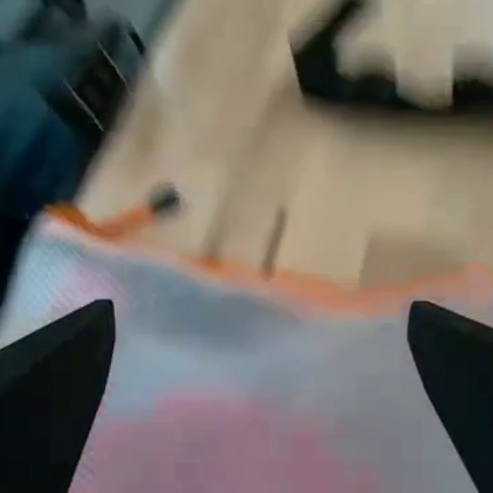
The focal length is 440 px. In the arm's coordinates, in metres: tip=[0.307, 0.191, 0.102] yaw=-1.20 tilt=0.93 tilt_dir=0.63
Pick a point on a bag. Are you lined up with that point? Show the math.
Bag: at (336, 370)
Spot straight below the gripper: (328, 402)
Gap right in the image ~ 0.005 m
Gap up in the image ~ 0.014 m
Image right, in the arm's axes = (cos(yaw), sin(yaw)) = (cos(-1.20), sin(-1.20)) = (0.362, -0.932)
Image up, in the arm's axes = (-sin(yaw), cos(yaw)) = (0.932, 0.362)
Move = gap right * image right + gap up * image up = 0.005 * (0.362, -0.932) + 0.014 * (0.932, 0.362) = (0.015, 0.000) m
Goal = tip + move = (0.307, 0.191) + (0.015, 0.000) = (0.322, 0.191) m
Length of the move = sqrt(0.015**2 + 0.000**2) = 0.015 m
Lined up (within 0.02 m)? 0.015 < 0.02, so yes
